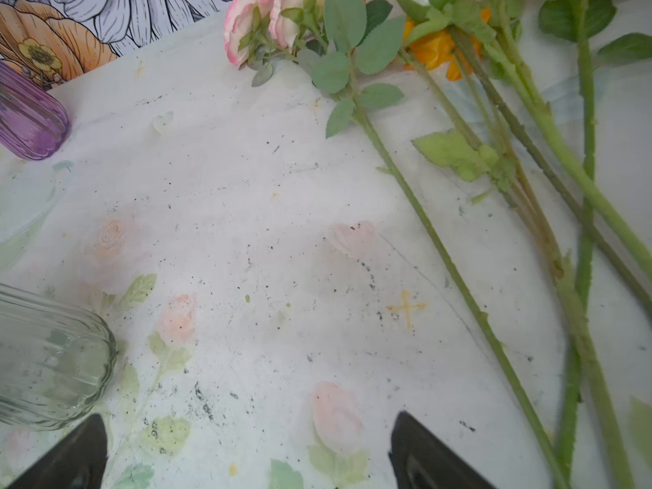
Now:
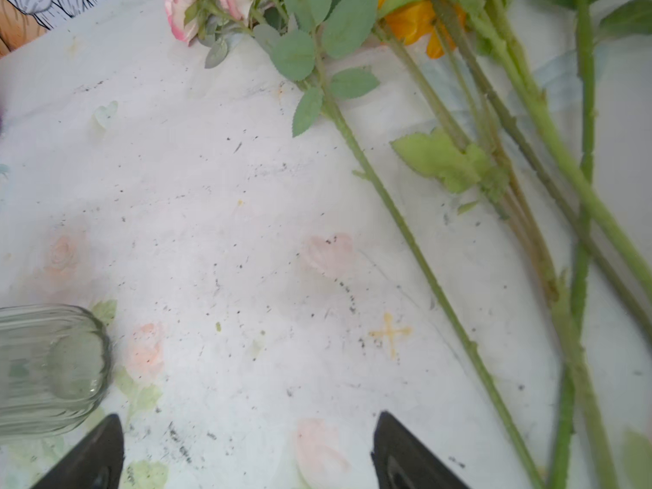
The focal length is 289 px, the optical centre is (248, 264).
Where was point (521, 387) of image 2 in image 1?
[530, 359]
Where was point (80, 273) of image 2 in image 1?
[126, 250]
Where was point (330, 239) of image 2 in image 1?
[354, 226]
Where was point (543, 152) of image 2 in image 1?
[551, 156]
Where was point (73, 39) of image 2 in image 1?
[140, 63]
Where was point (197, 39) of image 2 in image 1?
[246, 64]
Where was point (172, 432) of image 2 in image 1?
[198, 391]
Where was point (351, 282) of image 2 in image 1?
[372, 262]
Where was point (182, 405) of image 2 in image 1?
[209, 367]
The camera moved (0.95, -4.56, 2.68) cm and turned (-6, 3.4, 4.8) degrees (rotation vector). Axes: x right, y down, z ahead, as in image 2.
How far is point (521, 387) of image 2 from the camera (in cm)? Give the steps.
Match in image 1: (530, 359)
Lens distortion: small, but non-square pixels can throw off triangulation
Depth by eye ≈ 16.6 cm
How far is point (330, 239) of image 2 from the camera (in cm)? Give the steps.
Match in image 1: (354, 226)
Lens distortion: small
Without the rotation = (354, 226) rotated by (6, -3.4, -4.8) degrees = (332, 188)
Disparity in y = 188 - 239 = -51 px
Pixels from centre = 188 - 264 = -76 px
Depth = (focal length × move down - pixels from centre × move ahead) / disparity = (289 × (-4.56) - (-76) × 2.68) / (-51) = (-1317.84 - (-203.68)) / (-51) = -1114.16 / (-51) = 21.8 cm
